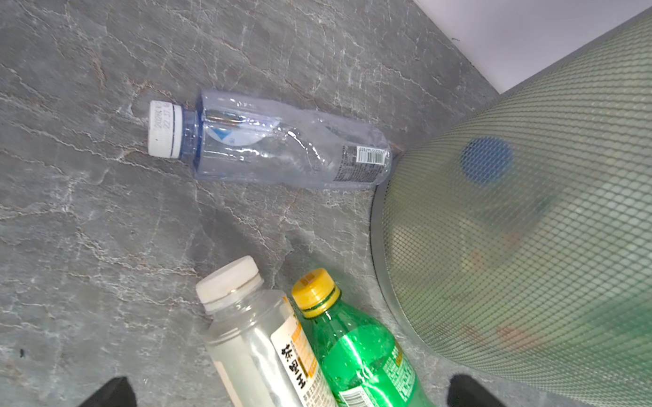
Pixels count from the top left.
1. Give me the range from the camera to the spot at pixel (517, 21).
approx. 44.4 cm
2. What's the camera depth reading for the spot at pixel (112, 250)?
approx. 18.6 cm
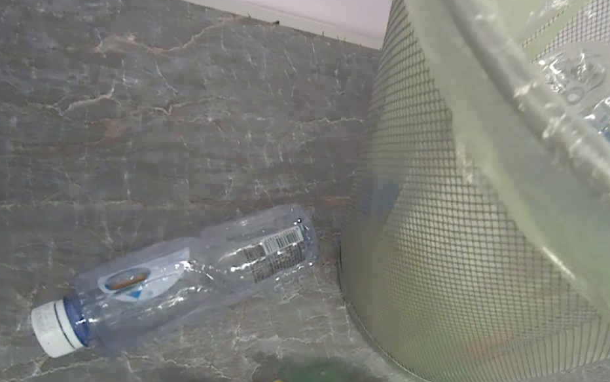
3. Give me the range from the camera to the spot at pixel (248, 381).
approx. 33.4 cm
4. What's the camera depth reading for the spot at pixel (108, 369)?
approx. 33.4 cm
